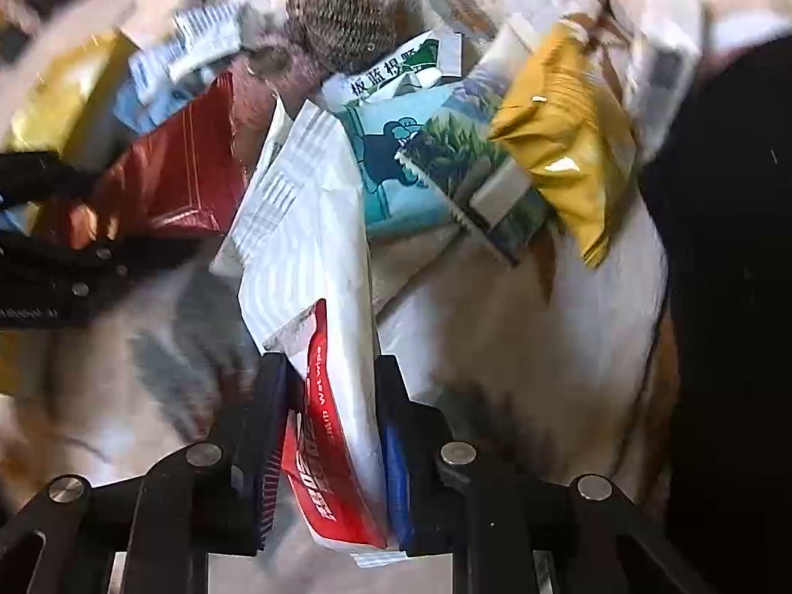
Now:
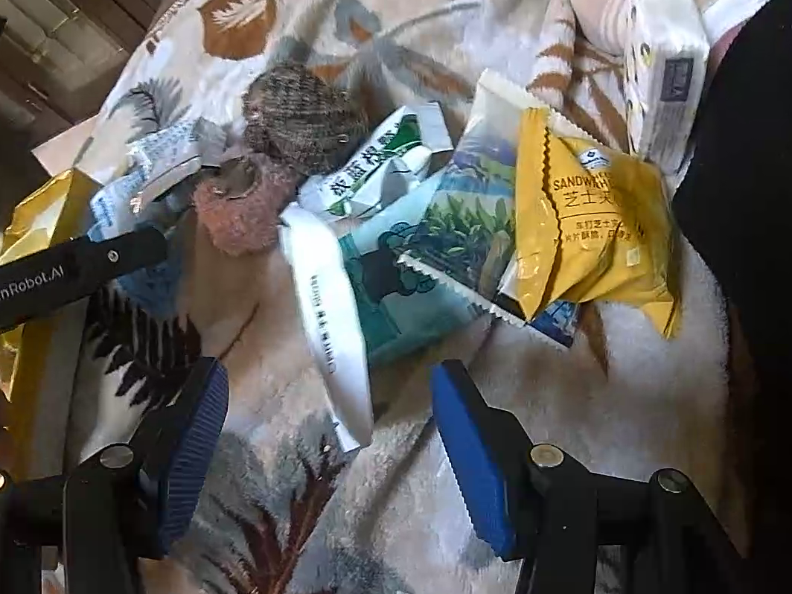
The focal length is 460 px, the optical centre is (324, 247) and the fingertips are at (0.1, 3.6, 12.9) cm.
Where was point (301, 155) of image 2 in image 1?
[331, 53]
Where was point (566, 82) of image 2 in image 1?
[580, 47]
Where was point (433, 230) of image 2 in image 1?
[429, 139]
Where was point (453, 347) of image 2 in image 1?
[423, 240]
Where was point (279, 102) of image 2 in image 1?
[320, 5]
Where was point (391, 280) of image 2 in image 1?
[392, 167]
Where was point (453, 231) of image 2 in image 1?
[446, 144]
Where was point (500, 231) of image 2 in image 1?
[484, 156]
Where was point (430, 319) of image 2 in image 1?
[414, 213]
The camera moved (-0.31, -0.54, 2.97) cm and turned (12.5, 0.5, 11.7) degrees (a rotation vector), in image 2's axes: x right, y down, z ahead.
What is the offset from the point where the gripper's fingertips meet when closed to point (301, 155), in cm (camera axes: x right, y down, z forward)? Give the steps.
Match in image 1: (331, 53)
Lens distortion: too large to triangulate
Depth ≈ 21.2 cm
Right of the camera = (x - centre x) * depth / focal length = (301 - 324) * 21.2 / 460 = -1.1 cm
Down from the camera = (y - centre y) * depth / focal length = (155 - 247) * 21.2 / 460 = -4.2 cm
Offset = (right, down, depth) - fingertips = (-1.1, -4.2, 21.2) - (0.1, 3.6, 12.9) = (-1.2, -7.8, 8.3) cm
Between the fingers? no
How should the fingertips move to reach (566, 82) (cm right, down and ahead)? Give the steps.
Match in image 1: (580, 47)
Lens distortion: noticeable, but triangulation still works here
Without the rotation = (580, 47) rotated by (-12.5, -0.5, -11.7) degrees = (523, 115)
Parallax in x = 523 - 566 = -43 px
Pixels from centre = 523 - 324 = 199 px
Depth = (focal length * move right - pixels from centre * move ahead) / parallax = (460 * (-0.31) - 199 * 2.97) / (-43) = (-142.6 - 591.03) / (-43) = -733.63 / (-43) = 17.1 cm
Right of the camera ≈ 10.5 cm
Down from the camera ≈ -7.2 cm
Offset = (right, down, depth) - fingertips = (10.5, -7.2, 17.1) - (0.1, 3.6, 12.9) = (10.4, -10.8, 4.2) cm
Between the fingers? no
